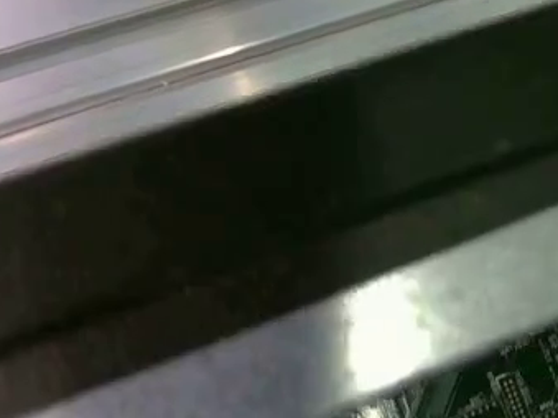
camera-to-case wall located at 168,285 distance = 3.4 centimeters
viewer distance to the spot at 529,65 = 4.2 centimeters
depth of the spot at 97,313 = 3.3 centimeters
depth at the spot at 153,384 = 3.3 centimeters
